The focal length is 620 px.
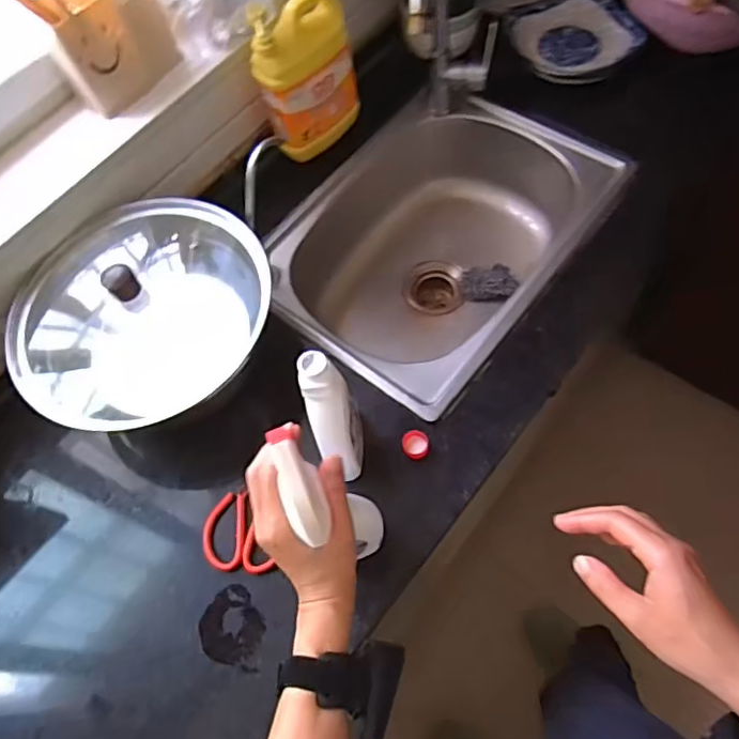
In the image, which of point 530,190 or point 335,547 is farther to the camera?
point 530,190

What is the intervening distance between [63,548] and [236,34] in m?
1.368

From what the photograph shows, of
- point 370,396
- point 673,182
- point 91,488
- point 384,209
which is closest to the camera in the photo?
point 370,396

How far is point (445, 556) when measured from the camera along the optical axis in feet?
5.445

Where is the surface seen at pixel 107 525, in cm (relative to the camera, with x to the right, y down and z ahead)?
(-69.5, 41.4, 164.9)

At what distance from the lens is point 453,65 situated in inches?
36.48

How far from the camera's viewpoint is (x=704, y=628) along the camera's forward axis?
367 mm

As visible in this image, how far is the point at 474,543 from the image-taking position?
165.7cm

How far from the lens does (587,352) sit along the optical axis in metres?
1.604

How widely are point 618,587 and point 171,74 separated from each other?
32.97 inches

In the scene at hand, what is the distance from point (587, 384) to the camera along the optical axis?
1.595m

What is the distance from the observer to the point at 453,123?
0.953m

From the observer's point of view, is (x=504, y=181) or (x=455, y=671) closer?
(x=504, y=181)

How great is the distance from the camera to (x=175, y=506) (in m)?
1.607

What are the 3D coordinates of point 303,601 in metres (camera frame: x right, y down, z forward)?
(-0.051, 0.180, 0.480)

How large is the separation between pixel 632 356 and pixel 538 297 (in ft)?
2.764

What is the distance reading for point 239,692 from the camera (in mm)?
663

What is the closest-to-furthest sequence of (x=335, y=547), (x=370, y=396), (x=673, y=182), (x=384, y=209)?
(x=335, y=547) → (x=370, y=396) → (x=384, y=209) → (x=673, y=182)

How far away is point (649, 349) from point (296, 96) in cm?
108.1

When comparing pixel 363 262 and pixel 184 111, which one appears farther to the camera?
pixel 363 262

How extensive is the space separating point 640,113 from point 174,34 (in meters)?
1.033

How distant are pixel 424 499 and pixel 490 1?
802 mm

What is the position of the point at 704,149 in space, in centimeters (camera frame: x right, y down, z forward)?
(69.5, -45.7, 126.4)
